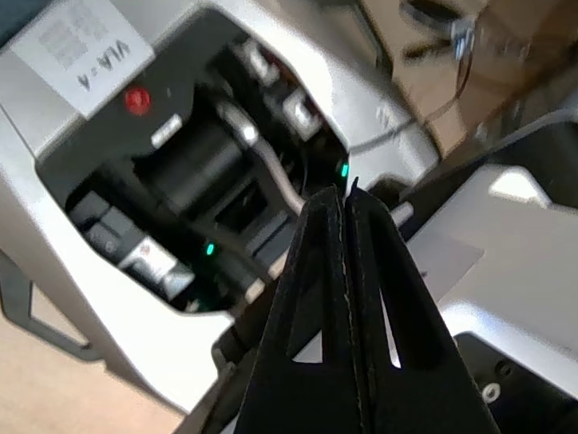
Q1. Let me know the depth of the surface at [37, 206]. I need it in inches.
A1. approx. 23.7 in

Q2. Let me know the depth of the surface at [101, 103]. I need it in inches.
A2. approx. 22.3 in

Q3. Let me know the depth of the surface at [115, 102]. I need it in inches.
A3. approx. 23.0 in

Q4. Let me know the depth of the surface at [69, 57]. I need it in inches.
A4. approx. 21.4 in

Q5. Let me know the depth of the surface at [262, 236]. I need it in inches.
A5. approx. 28.7 in

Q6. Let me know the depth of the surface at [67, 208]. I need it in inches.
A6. approx. 24.7 in

